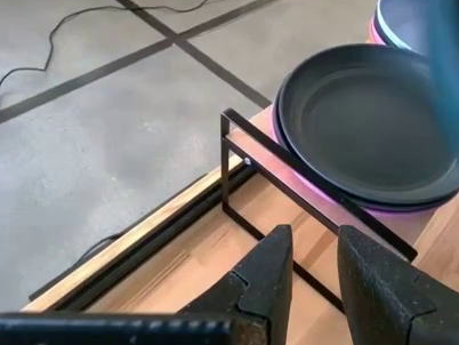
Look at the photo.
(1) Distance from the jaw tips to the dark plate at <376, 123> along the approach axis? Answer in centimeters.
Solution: 25 cm
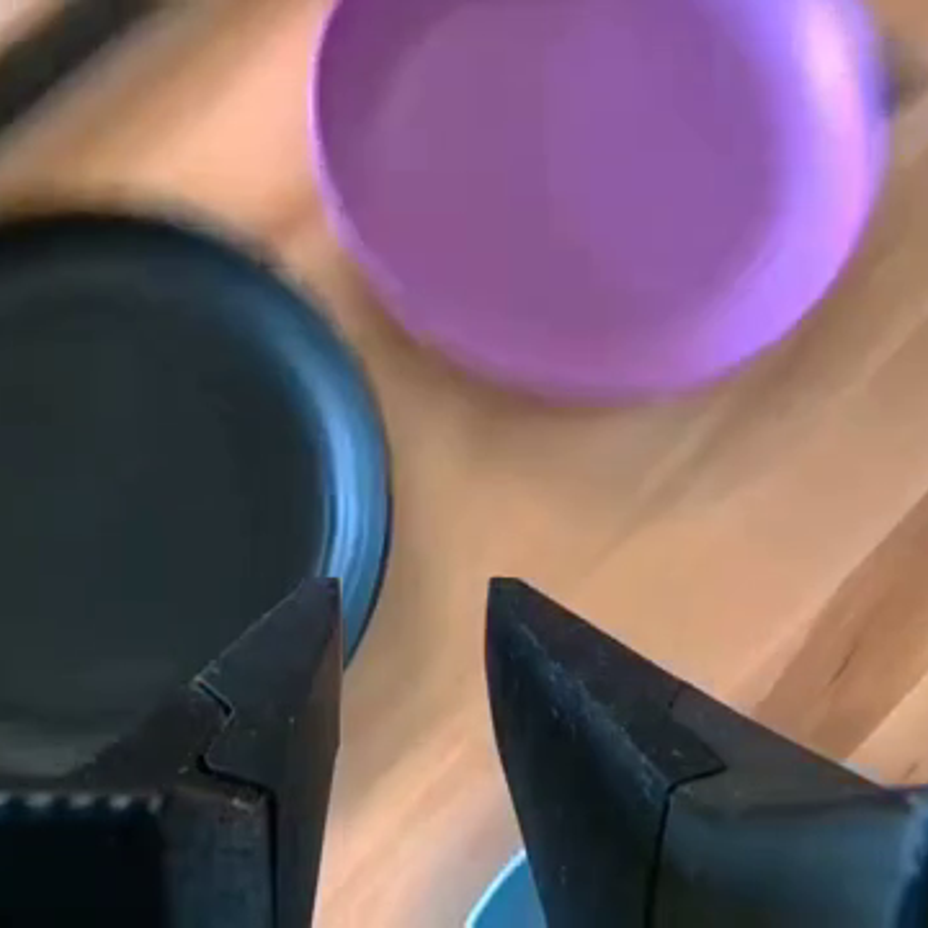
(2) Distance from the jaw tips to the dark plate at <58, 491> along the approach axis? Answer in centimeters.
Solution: 17 cm
